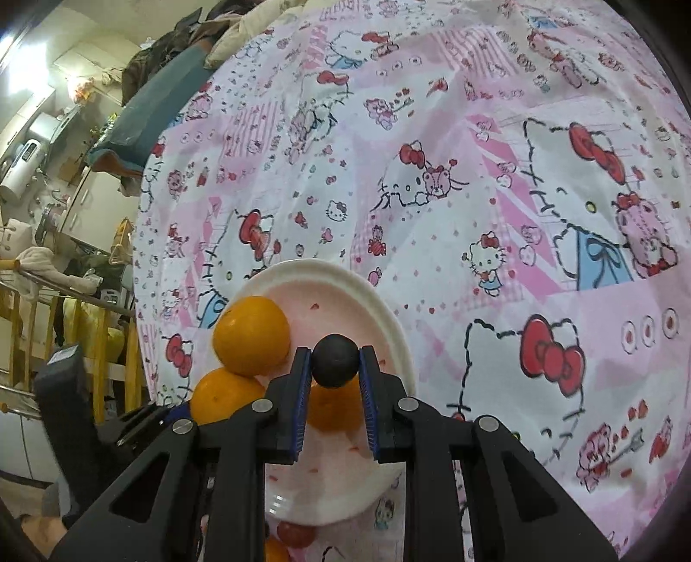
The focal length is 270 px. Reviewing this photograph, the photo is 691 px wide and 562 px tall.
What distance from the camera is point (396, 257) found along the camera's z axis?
17.8 centimetres

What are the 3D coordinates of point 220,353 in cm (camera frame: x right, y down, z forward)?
(-8.6, 4.9, 18.3)

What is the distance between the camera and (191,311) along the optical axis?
0.263 metres

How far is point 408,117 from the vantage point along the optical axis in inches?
8.00

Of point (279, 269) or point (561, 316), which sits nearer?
point (561, 316)

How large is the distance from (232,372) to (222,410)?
3.1 centimetres

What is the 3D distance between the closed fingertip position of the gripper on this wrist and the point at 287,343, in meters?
0.066

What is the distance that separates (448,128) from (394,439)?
0.222m

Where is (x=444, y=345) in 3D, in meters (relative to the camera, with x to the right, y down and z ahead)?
(0.064, 0.034, 0.145)

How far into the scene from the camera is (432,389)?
0.142 meters

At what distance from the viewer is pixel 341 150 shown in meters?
0.216

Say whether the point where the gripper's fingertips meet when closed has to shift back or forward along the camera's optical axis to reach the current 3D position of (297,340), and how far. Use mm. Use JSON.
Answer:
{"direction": "forward", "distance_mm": 75}

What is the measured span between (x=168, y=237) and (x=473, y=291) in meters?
0.360

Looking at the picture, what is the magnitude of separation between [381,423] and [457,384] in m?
0.085

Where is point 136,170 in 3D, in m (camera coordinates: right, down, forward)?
(-0.336, -0.199, 0.325)

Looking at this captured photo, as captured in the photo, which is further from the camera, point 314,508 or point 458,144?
point 458,144

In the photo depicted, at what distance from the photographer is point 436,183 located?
0.174m

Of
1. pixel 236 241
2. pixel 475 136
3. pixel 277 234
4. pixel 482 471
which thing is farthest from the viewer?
pixel 236 241

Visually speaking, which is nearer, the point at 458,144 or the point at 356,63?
the point at 458,144

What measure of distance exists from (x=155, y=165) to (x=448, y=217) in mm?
424

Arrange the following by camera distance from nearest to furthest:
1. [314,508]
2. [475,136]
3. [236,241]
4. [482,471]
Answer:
[482,471] < [314,508] < [475,136] < [236,241]

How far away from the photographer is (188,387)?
0.235m

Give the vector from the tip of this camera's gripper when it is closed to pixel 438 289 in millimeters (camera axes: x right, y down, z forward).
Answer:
(63, -36, 27)

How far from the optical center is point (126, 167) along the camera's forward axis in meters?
0.310

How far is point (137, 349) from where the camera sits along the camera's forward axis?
1.099 m

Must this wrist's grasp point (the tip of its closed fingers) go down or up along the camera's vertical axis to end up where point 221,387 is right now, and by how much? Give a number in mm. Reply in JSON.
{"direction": "down", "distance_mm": 36}

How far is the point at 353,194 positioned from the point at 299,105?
0.562ft
